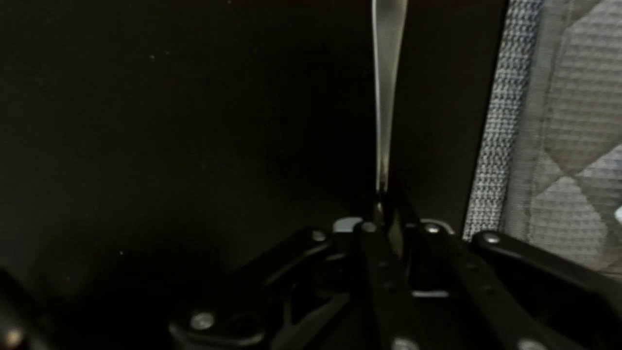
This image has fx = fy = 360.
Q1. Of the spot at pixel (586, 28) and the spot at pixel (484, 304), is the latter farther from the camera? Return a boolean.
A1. False

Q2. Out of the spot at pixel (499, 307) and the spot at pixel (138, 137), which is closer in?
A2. The spot at pixel (499, 307).

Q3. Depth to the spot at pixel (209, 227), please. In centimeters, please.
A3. ~17.3 cm.

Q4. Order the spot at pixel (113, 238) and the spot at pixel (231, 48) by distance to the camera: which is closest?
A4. The spot at pixel (231, 48).

